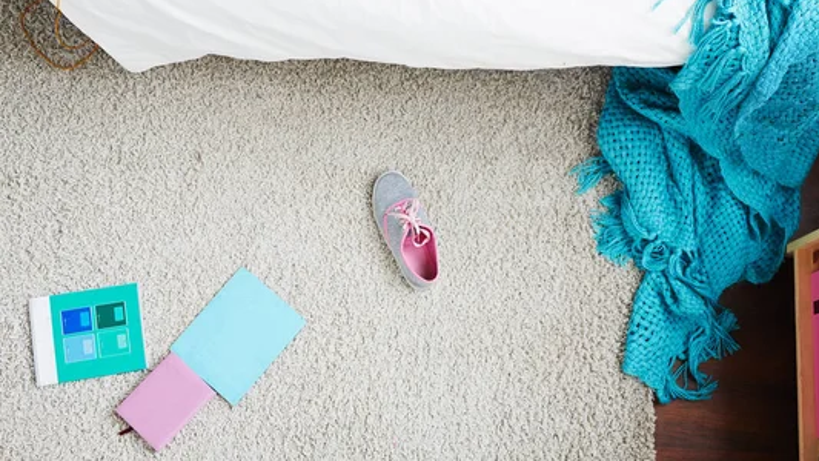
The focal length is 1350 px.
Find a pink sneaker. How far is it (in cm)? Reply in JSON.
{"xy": [406, 229], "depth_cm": 272.5}
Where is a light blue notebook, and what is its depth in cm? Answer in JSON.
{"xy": [237, 335], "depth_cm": 270.0}
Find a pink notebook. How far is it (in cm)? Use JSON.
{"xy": [165, 401], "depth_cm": 265.2}
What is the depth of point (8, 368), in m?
2.663
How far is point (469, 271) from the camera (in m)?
2.791
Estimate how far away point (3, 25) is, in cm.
280.4
